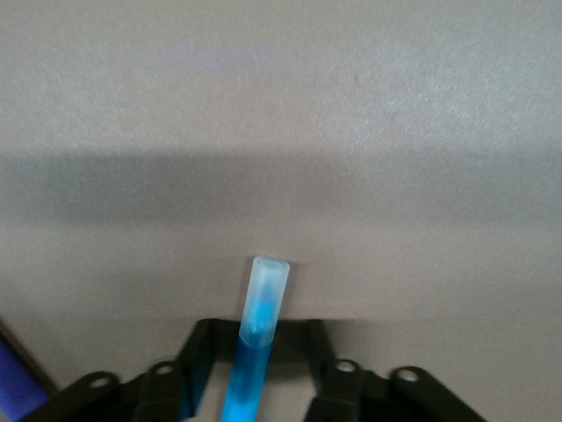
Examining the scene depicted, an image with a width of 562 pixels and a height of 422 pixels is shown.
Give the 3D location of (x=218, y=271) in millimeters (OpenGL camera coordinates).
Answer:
(-28, -25, -146)

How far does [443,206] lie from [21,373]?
0.201m

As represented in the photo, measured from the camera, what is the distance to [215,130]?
134 millimetres

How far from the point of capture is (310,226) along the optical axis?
0.141 meters

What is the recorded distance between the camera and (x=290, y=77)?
130 mm

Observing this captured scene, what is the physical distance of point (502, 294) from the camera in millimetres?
145

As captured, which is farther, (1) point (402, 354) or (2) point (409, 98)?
(1) point (402, 354)

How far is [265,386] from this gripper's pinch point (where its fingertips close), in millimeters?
22

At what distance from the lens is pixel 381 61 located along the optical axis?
0.421 ft

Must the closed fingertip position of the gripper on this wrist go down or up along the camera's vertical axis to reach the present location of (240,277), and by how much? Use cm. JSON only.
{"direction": "up", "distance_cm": 3.2}

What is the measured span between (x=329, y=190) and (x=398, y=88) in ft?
0.154

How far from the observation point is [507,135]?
13.3cm

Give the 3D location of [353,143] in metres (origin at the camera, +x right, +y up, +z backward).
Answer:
(0.028, 0.027, -0.134)

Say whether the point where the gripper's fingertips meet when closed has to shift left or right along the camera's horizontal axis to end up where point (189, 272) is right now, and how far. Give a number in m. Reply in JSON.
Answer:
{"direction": "left", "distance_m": 0.030}

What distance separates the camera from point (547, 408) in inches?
6.12

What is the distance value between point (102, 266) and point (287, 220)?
83 millimetres

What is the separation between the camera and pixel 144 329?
0.499ft

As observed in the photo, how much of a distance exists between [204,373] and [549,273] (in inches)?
5.99

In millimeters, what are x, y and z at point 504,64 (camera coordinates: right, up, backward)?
(84, 56, -128)

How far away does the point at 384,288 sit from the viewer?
14.6 cm

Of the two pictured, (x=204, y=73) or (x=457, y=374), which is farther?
(x=457, y=374)

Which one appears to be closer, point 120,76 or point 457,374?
point 120,76

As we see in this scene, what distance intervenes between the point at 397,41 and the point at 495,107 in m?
0.046

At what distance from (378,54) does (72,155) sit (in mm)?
128

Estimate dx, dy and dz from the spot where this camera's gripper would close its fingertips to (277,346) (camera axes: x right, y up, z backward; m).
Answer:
(0.008, -0.001, 0.011)
